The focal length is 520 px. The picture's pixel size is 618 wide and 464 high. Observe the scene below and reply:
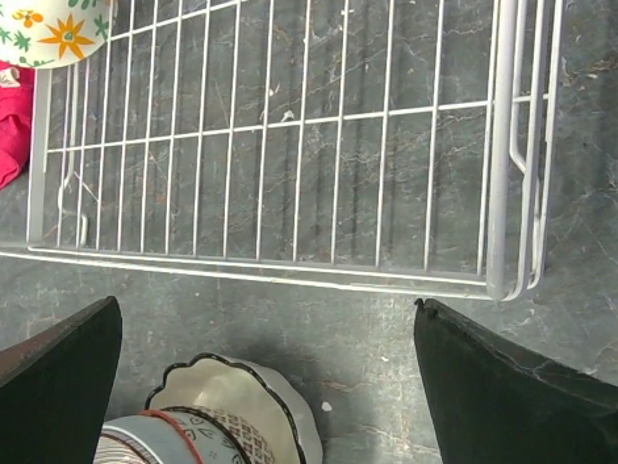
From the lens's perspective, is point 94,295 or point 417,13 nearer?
point 417,13

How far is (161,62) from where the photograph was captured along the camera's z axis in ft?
1.424

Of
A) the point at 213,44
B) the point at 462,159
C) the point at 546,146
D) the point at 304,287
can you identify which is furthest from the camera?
the point at 213,44

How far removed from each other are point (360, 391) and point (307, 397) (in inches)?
1.62

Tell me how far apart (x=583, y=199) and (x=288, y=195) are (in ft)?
0.591

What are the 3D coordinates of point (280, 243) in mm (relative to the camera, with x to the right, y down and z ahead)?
(-21, 9, 366)

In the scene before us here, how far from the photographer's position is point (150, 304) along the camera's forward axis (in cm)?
42.9

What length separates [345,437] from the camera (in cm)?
33.4

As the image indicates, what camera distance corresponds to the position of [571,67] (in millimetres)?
280

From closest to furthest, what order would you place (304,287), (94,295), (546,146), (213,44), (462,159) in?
1. (546,146)
2. (462,159)
3. (304,287)
4. (213,44)
5. (94,295)

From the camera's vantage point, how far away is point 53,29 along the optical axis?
36.4 cm

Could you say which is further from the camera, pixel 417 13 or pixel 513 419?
pixel 417 13

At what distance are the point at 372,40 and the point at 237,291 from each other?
19.7 cm

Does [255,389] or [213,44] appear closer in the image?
[255,389]

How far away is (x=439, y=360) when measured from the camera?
0.422 feet

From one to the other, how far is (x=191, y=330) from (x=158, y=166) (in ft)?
0.464

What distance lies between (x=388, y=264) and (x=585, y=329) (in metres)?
0.112

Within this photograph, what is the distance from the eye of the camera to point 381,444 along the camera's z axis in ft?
1.055

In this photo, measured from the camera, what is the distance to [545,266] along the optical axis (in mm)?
281

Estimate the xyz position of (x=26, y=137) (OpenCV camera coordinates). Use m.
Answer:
(-0.291, -0.098, 0.512)

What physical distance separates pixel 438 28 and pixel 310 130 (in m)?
0.100

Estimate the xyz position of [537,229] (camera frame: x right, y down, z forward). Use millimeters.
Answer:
(121, -1, 282)

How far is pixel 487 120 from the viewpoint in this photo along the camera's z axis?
0.978ft
